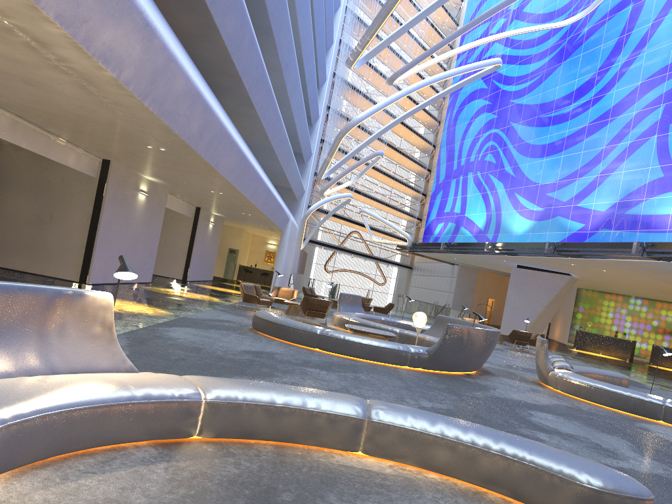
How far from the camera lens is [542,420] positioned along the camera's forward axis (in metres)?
8.18

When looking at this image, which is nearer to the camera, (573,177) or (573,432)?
(573,432)

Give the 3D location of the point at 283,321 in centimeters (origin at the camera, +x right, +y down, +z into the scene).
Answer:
(-104, 99, 1150)

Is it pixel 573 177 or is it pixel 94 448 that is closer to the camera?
pixel 94 448

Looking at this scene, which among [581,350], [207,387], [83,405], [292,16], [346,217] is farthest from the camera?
[346,217]

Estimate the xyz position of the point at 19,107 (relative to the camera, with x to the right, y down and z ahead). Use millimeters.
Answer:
(-5907, -3058, 10850)

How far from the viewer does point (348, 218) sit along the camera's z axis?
49190 millimetres

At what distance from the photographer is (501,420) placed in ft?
25.0

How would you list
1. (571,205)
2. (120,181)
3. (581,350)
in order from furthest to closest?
(581,350) > (571,205) > (120,181)

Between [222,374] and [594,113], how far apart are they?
2526 centimetres

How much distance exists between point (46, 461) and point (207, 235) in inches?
1018

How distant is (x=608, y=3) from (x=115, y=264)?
25.0 metres

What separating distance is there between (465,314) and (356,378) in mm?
33396

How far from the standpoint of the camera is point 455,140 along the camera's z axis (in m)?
39.7

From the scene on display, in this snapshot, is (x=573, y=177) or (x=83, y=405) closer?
(x=83, y=405)

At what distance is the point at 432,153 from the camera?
204 feet

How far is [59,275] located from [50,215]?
1.64 m

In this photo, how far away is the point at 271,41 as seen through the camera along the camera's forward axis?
20522 mm

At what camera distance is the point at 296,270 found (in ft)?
147

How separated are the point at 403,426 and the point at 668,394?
14.2 metres

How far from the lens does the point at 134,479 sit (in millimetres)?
3553

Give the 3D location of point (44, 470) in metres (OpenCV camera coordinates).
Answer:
(-1.72, 1.17, 3.44)

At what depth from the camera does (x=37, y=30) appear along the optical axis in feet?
20.5
